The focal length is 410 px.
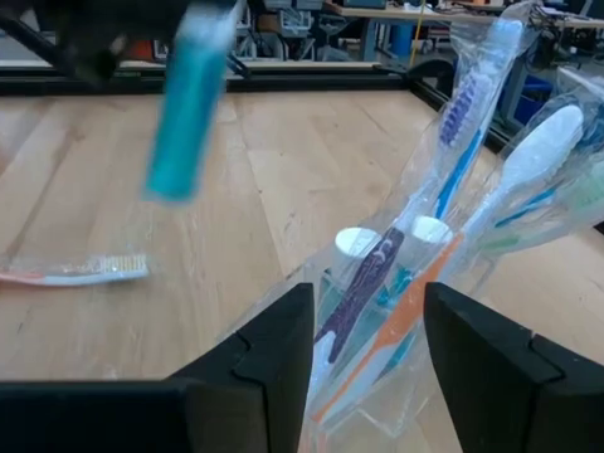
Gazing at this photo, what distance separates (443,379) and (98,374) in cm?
20.7

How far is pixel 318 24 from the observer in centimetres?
221.1

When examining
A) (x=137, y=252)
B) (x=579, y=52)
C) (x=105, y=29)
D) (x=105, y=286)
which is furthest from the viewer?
(x=579, y=52)

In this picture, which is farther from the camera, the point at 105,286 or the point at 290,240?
the point at 290,240

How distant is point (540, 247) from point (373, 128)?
0.28 meters

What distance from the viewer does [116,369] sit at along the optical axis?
0.764 feet

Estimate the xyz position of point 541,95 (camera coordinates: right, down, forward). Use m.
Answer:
(1.810, -0.994, 2.939)

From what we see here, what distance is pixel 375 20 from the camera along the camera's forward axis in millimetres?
2183

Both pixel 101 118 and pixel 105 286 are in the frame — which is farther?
pixel 101 118

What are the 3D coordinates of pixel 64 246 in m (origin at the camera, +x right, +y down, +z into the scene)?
(-0.180, 0.015, 0.320)

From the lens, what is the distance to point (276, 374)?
6.3 cm

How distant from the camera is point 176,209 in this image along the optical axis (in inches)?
14.50

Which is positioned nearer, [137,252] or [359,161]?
[137,252]

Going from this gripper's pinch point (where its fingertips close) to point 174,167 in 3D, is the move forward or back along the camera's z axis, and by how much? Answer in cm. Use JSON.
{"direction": "forward", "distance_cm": 5.7}

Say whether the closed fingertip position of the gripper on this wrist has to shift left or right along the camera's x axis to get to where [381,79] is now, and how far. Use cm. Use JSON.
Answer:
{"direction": "right", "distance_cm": 11.8}

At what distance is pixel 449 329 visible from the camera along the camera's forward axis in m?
0.09

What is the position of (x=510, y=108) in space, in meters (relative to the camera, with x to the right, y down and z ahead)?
(1.515, -0.856, 2.853)

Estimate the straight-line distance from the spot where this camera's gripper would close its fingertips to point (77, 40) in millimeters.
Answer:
195

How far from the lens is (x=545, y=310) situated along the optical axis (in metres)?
0.28

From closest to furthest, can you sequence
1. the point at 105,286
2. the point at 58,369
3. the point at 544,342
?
the point at 544,342, the point at 58,369, the point at 105,286

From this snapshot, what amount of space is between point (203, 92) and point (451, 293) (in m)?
0.13

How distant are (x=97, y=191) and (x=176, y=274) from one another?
0.15 m

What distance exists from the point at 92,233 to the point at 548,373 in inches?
13.53

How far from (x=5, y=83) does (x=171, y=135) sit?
54.7 centimetres

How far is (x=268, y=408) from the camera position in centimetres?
6.1

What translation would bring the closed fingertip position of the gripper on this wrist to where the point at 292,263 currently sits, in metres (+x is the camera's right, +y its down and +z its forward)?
(-0.025, 0.009, 0.205)

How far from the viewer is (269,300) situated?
0.28 metres
